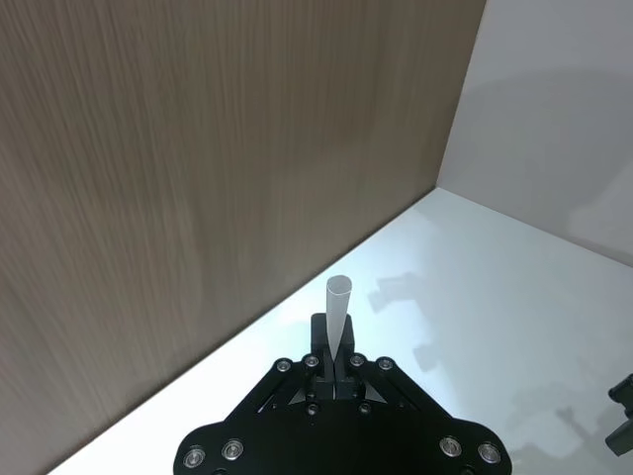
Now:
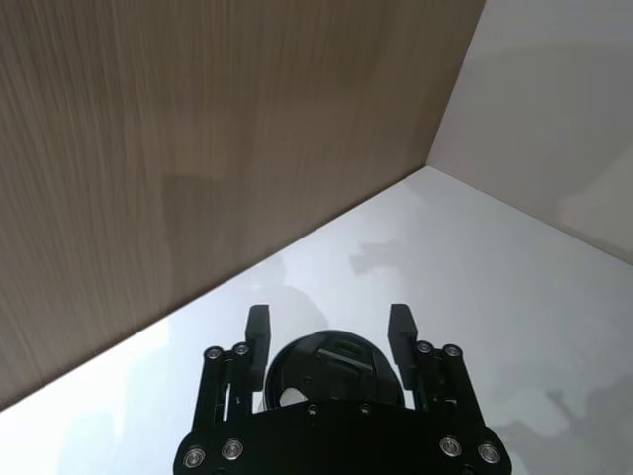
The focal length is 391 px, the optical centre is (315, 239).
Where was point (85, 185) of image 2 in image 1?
[136, 266]
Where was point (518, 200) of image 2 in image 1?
[530, 217]
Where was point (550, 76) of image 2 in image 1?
[547, 101]
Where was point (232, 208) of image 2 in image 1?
[256, 261]
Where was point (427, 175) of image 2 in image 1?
[438, 197]
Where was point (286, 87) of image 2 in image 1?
[295, 156]
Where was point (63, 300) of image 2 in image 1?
[123, 357]
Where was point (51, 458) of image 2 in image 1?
out of view
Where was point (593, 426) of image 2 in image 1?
[605, 442]
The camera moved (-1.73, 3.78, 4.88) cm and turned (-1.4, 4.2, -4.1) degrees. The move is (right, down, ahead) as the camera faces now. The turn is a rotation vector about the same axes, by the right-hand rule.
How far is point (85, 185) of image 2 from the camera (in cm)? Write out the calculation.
Match in image 1: (136, 266)
Lens distortion: small
Without the rotation = (136, 266) rotated by (1.4, -4.2, 4.1) degrees = (99, 243)
Shift in y = 243 - 185 = 58 px
Pixels from centre = 243 - 239 = 4 px
Depth = (focal length * move down - pixels from centre * move ahead) / shift = (391 * 3.78 - 4 * 4.88) / 58 = (1477.98 - 19.52) / 58 = 1458.46 / 58 = 25.1 cm
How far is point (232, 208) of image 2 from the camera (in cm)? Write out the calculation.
Match in image 1: (256, 261)
Lens distortion: small
Without the rotation = (256, 261) rotated by (1.4, -4.2, 4.1) degrees = (225, 246)
Shift in y = 246 - 208 = 38 px
Pixels from centre = 246 - 239 = 7 px
Depth = (focal length * move down - pixels from centre * move ahead) / shift = (391 * 3.78 - 7 * 4.88) / 38 = (1477.98 - 34.16) / 38 = 1443.82 / 38 = 38.0 cm
